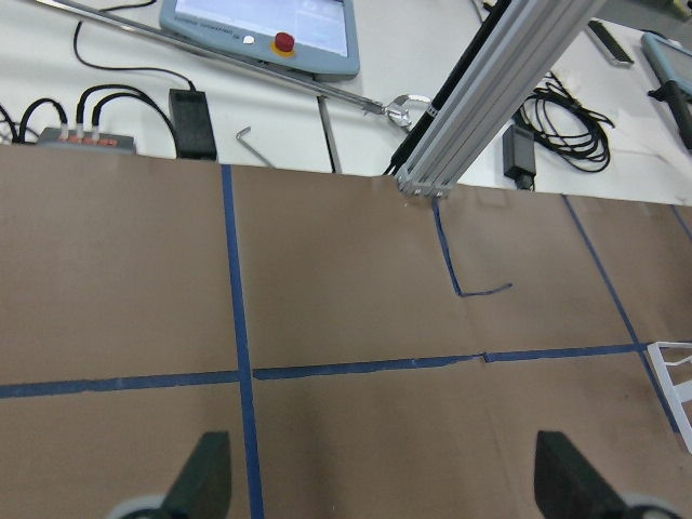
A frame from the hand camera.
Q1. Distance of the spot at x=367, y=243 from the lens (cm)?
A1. approx. 55.0 centimeters

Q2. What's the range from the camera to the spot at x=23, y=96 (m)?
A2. approx. 0.575 meters

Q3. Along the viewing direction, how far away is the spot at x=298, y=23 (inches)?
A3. approx. 31.2 inches

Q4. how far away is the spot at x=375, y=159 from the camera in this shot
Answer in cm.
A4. approx. 73.6 centimeters

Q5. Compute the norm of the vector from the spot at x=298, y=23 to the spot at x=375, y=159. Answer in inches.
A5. approx. 10.3 inches

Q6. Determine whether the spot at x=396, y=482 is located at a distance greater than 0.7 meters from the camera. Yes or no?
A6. no

